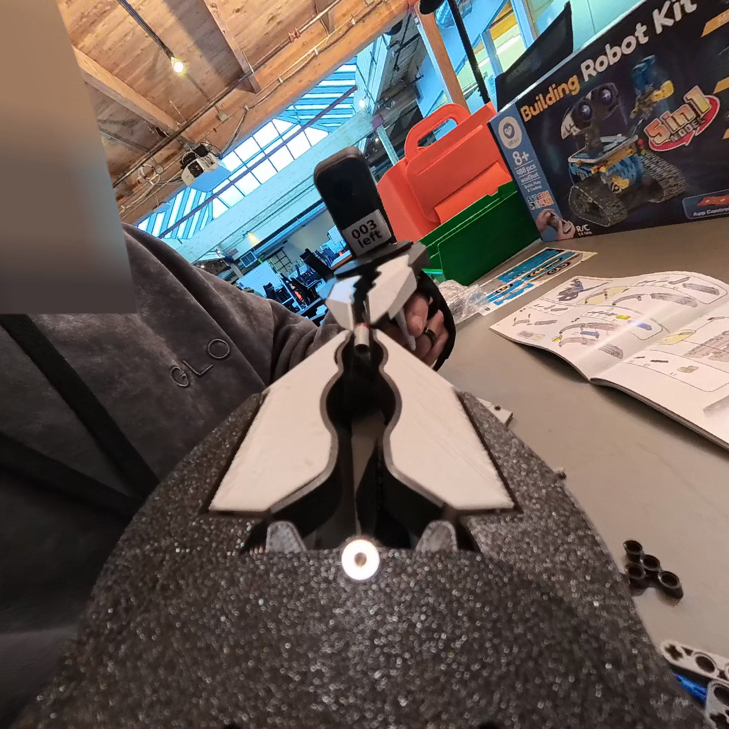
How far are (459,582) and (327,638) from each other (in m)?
0.02

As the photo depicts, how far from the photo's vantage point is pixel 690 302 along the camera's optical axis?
24.5 centimetres

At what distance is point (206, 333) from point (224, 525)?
31.3 centimetres

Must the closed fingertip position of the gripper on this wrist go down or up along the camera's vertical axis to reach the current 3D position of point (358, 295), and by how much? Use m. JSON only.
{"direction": "up", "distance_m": 0.031}

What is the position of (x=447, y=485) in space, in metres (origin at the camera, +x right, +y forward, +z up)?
(0.018, 0.068, -0.027)

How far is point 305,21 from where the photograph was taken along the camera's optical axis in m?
4.05

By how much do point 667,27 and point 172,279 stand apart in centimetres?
51.7

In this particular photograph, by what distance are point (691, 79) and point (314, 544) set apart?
0.53m

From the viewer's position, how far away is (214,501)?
65mm

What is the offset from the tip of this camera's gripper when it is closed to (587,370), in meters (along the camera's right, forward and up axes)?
(0.186, 0.101, -0.020)

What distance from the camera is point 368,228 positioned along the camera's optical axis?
10.96 inches

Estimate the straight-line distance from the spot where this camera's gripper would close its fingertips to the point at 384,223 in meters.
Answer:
0.17

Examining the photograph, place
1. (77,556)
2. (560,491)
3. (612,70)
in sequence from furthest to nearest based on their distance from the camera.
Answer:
(612,70) → (77,556) → (560,491)

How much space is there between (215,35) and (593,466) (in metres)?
5.35

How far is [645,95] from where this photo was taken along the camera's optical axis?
1.033 ft

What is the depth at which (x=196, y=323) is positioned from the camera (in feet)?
1.07

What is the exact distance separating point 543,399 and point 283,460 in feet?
0.85

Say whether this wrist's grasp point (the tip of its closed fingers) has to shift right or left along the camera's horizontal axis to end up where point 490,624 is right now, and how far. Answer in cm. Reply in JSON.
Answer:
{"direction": "right", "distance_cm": 1.9}

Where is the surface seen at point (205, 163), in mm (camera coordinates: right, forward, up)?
(-2172, 4170, 2741)

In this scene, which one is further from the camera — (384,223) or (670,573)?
(384,223)

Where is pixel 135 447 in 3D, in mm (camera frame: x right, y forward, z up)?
(-164, 219, -60)

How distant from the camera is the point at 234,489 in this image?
6.7 centimetres

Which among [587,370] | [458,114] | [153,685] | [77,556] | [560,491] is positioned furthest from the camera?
[458,114]

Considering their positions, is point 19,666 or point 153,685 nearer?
point 153,685

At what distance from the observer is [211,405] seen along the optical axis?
0.30m

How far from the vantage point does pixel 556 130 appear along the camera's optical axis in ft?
1.35

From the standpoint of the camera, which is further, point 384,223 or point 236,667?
point 384,223
